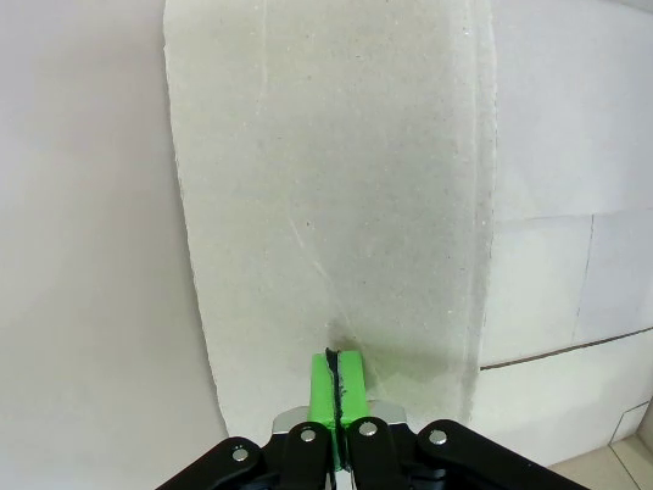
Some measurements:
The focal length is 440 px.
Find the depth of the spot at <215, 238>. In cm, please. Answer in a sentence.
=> The z-distance from the camera to the spot at <215, 238> is 18.9 centimeters.
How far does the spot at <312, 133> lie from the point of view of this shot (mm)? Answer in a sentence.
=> The depth of the spot at <312, 133> is 149 millimeters.
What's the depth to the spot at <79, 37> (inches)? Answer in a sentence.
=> The spot at <79, 37> sits 6.5 inches from the camera.
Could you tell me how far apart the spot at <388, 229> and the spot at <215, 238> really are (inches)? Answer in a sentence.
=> From the spot at <388, 229> to the spot at <215, 238> it is 3.2 inches.
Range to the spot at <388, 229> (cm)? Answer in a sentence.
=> Looking through the camera, the spot at <388, 229> is about 14.7 centimeters away.
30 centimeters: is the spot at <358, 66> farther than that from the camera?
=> No
